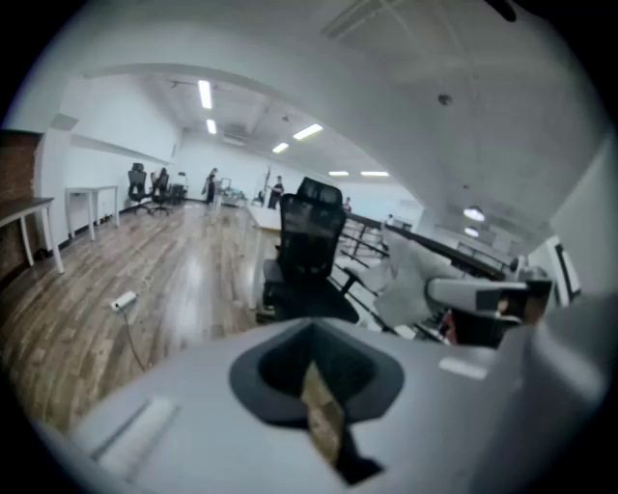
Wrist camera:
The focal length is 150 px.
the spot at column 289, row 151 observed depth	5.351 m
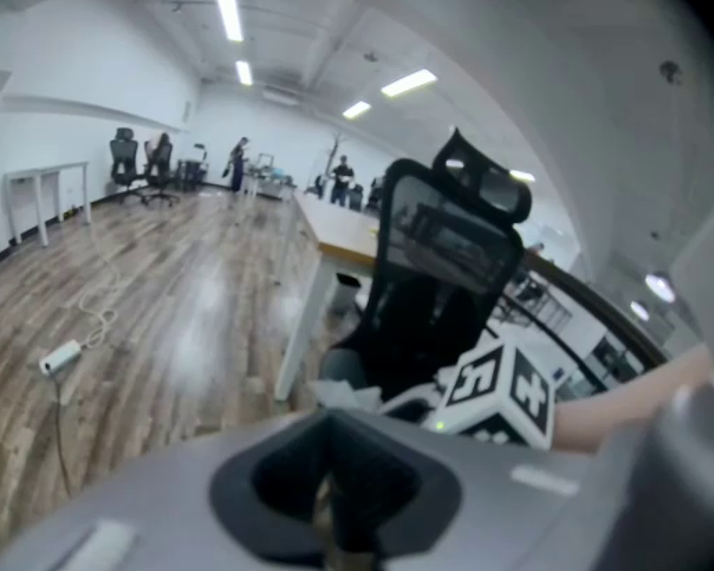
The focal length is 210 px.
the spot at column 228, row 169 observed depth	4.359 m
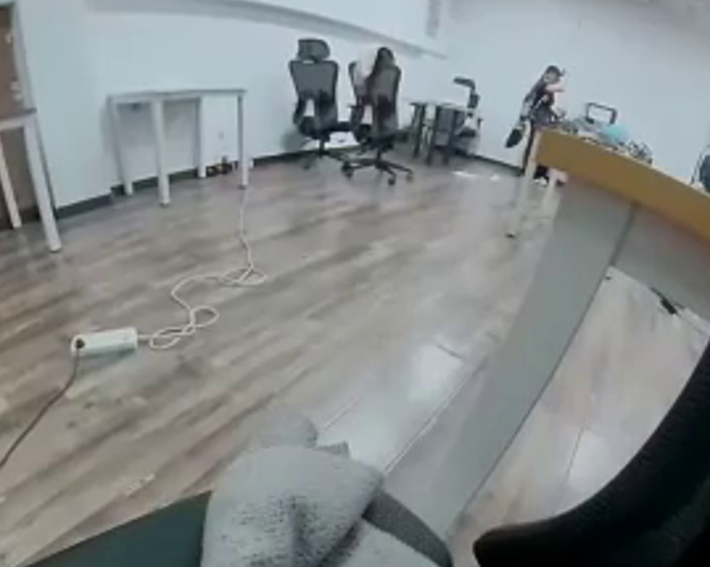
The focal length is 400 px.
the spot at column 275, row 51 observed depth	3.664 m
